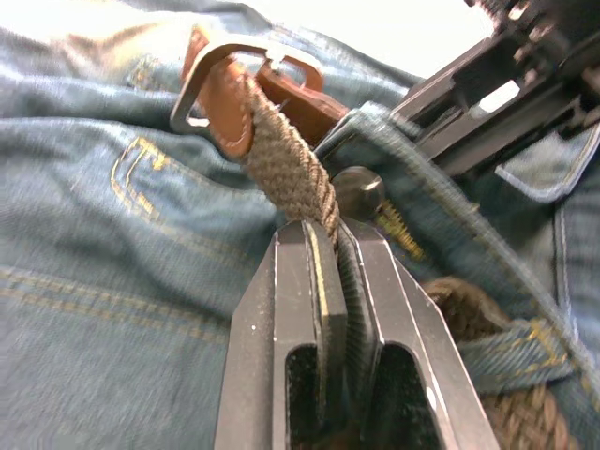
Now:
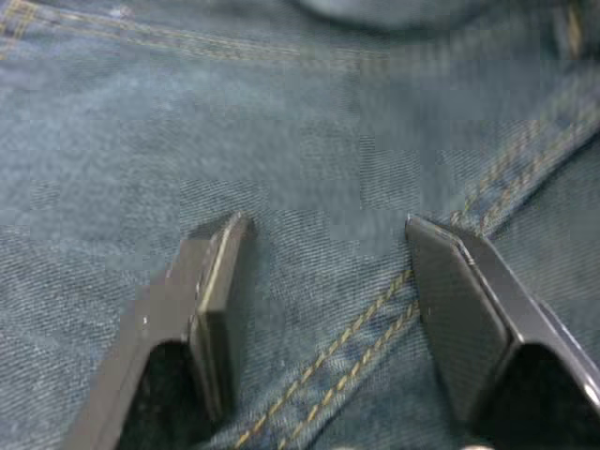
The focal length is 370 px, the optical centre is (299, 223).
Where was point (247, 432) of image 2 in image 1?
out of view
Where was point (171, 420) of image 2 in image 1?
on the gripper
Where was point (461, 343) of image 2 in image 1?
on the gripper
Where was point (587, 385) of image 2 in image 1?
on the gripper
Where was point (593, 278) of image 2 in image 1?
out of view
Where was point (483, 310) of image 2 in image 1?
on the gripper
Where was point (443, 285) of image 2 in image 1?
on the gripper
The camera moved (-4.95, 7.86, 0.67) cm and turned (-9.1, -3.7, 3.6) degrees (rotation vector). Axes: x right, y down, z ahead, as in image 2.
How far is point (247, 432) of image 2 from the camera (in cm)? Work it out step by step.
In image 1: out of view, so can't triangulate
Depth by eye ≈ 7.4 cm
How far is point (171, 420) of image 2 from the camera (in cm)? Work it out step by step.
In image 1: it moves with the camera, so can't triangulate
Depth by eye ≈ 5.8 cm
